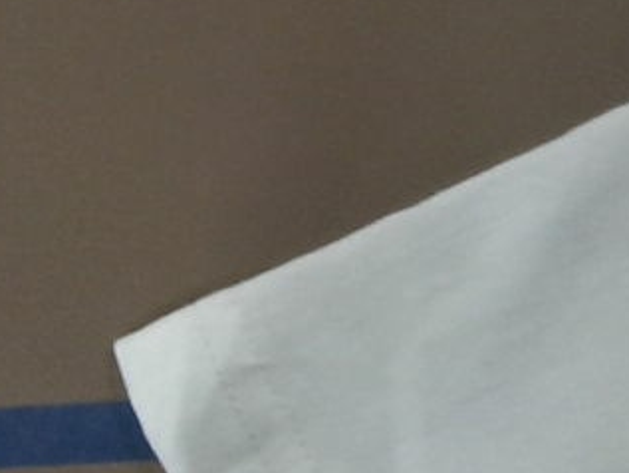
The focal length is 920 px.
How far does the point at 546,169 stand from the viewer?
0.149 metres

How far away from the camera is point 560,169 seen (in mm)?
149

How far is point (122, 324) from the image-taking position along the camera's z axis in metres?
0.151

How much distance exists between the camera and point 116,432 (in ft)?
0.501

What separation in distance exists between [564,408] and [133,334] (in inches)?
2.75

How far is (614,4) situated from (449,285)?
5.2cm

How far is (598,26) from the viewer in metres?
0.148

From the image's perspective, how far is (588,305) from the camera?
15.1 centimetres

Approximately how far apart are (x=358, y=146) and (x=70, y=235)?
49 mm

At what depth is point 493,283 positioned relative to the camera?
0.150 metres

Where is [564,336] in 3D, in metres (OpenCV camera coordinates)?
(0.040, 0.016, 0.151)

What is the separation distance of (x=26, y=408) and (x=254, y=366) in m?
0.038

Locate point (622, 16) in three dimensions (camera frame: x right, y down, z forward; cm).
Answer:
(4.9, -3.5, 14.8)

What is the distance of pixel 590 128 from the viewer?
149mm

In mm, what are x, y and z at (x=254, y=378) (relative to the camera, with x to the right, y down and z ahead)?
(-10, 23, 151)

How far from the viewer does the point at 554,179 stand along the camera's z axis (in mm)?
149

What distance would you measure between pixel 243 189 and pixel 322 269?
0.059ft

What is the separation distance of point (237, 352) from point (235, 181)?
0.028 meters
